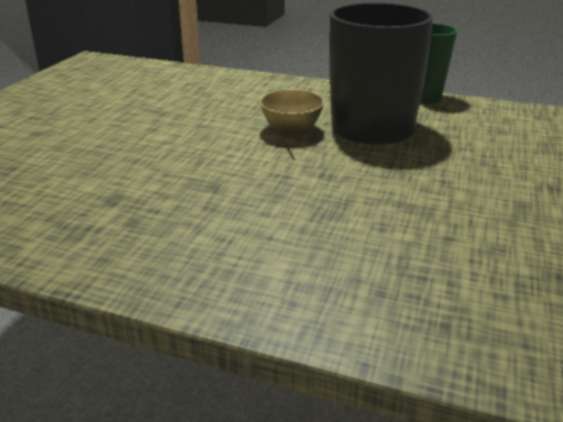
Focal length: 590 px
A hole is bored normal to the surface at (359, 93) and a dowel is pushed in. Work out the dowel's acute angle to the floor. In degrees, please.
3
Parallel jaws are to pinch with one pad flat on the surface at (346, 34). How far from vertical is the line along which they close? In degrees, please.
90
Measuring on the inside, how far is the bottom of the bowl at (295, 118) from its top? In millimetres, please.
39
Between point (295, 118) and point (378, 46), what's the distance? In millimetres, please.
137
